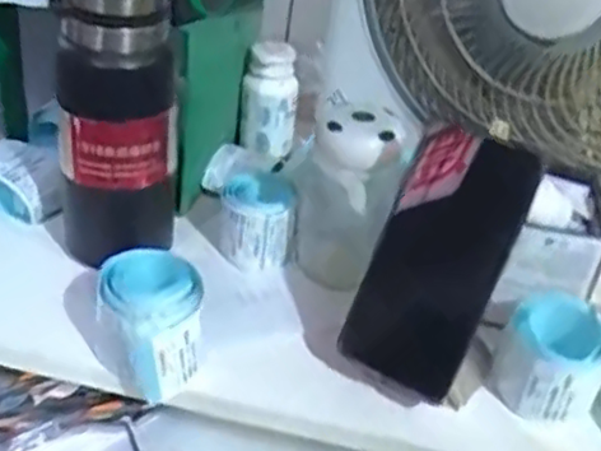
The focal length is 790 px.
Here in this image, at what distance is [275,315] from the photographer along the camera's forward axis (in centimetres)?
56.8

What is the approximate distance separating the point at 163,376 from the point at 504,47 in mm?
362

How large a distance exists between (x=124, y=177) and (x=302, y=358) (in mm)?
175

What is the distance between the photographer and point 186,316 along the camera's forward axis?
483 millimetres

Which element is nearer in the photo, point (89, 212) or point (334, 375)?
point (334, 375)

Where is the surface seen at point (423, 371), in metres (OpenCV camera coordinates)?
(0.076, 0.091, 0.495)

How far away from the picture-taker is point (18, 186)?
611mm

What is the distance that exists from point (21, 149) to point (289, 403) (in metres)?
0.31

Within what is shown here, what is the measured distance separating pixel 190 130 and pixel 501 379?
0.30 m

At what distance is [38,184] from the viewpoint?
0.62 m

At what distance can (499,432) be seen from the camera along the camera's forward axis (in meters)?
0.51

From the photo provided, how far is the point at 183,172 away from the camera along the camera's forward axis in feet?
2.08

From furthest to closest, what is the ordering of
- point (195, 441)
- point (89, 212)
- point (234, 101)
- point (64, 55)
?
point (234, 101) → point (89, 212) → point (195, 441) → point (64, 55)

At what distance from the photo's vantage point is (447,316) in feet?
1.60

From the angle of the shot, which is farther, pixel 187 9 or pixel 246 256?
pixel 246 256

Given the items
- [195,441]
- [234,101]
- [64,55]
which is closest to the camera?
[64,55]

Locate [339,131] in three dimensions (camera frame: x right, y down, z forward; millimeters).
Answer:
(26, -63, 532)

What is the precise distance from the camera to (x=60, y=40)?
1.663 ft

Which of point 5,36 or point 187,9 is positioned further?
point 5,36

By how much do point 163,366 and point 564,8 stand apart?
0.38m

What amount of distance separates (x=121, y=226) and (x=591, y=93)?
0.38 m

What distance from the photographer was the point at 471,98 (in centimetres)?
63.8

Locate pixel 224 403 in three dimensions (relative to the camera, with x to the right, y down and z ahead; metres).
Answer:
(-0.048, 0.113, 0.506)
